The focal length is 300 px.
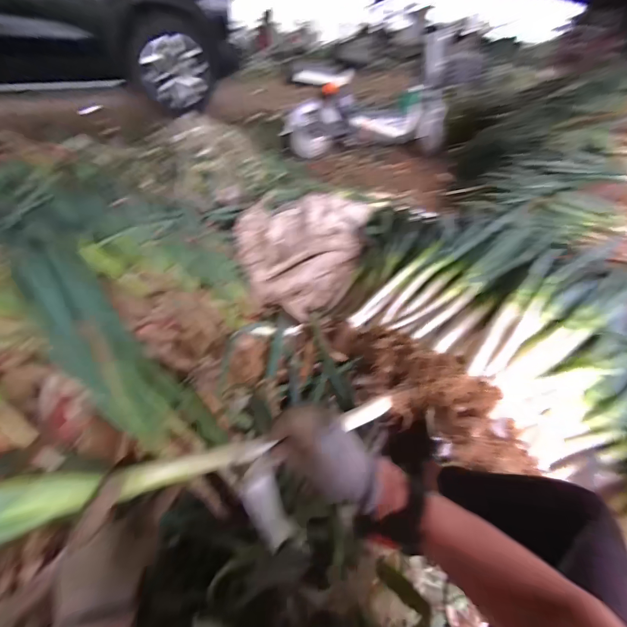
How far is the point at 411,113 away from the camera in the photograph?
81.45 inches

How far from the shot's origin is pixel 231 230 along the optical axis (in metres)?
1.346

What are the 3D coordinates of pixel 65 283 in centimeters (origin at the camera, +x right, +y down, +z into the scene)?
(-60.4, -7.3, 72.2)

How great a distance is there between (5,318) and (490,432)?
4.011ft

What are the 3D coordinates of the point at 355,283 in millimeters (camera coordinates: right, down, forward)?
(174, -122, 1225)

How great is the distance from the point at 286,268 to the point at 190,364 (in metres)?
0.668

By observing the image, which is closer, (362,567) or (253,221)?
(362,567)

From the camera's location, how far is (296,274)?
1.300 m

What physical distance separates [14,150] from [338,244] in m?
1.330

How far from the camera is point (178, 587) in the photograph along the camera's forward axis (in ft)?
1.975

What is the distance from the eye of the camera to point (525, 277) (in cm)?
95.1

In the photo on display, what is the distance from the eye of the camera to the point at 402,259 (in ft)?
3.850

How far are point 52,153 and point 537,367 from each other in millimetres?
1956

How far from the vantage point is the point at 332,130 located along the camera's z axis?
2.075 m

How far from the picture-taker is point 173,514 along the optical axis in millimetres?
674

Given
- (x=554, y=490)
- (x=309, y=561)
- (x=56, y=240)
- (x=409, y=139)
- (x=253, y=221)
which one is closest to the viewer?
(x=554, y=490)

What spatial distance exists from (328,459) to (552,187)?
1.899m

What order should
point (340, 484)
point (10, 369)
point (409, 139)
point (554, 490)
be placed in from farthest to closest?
point (409, 139), point (10, 369), point (554, 490), point (340, 484)

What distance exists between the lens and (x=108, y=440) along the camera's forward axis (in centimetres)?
66.6

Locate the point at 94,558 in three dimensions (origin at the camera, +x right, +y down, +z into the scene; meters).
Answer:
(-0.206, 0.231, 0.279)

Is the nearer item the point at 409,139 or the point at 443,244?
the point at 443,244

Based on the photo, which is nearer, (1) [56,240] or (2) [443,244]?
(1) [56,240]

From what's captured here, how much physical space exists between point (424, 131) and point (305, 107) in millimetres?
855
